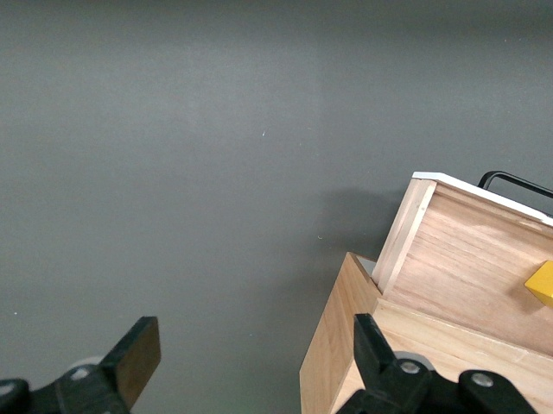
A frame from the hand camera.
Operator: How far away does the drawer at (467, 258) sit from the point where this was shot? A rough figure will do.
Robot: That's 48 centimetres.
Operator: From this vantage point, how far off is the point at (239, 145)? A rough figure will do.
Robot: Roughly 57 centimetres from the viewpoint.
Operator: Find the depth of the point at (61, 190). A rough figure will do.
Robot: It's about 60 centimetres away.
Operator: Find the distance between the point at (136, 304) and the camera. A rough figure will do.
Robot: 63 centimetres or so.
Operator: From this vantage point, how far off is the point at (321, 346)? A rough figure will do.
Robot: Close to 56 centimetres.
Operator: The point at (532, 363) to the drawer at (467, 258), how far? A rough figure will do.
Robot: About 15 centimetres, straight-line.
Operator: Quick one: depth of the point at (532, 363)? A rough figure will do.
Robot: About 40 centimetres.
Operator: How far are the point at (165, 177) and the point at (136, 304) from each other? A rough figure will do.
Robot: About 25 centimetres apart.
